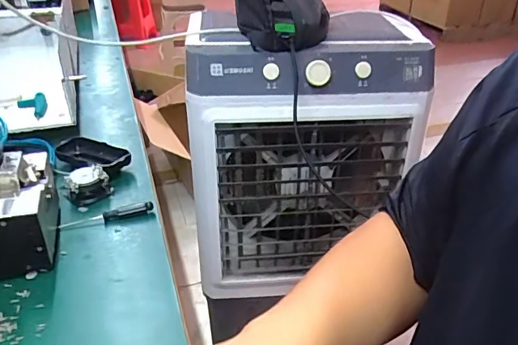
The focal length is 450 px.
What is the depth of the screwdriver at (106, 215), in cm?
56.4
